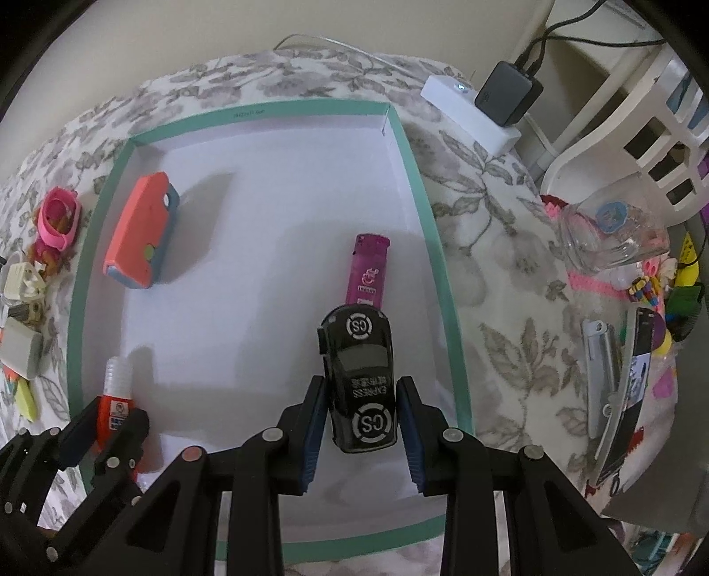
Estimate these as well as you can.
- Is the black toy car less broad than 1 cm? Return a boolean.
- False
- what's the camera-frame offset from the black toy car located at x=355, y=332 to the magenta lighter located at x=365, y=289 (left/right, up/down, forward/back)? Round it.
- 1 cm right, 2 cm up, 3 cm forward
- In the frame, which way do you look from the white tray located at x=279, y=184 to find the magenta lighter: down or up?
- Down
